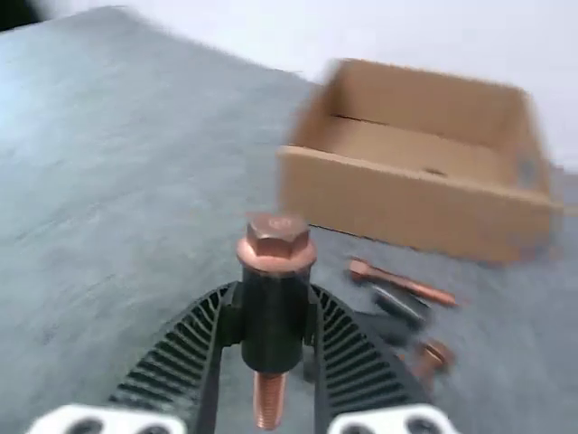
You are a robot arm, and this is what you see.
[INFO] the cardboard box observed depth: 15.9 inches
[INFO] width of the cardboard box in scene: 7.9 inches
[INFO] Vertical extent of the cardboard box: 2.7 inches
